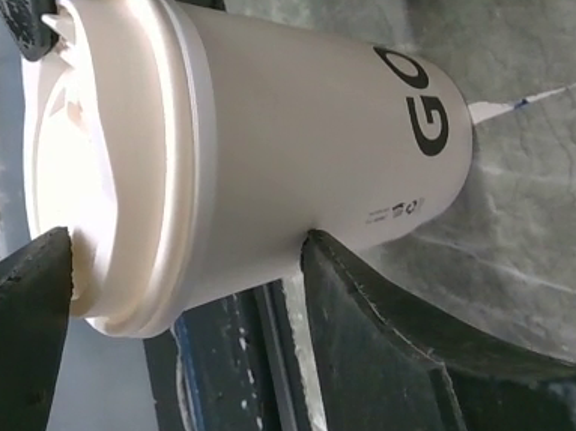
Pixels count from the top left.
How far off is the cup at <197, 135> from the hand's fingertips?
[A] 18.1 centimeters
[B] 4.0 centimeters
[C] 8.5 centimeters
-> [B]
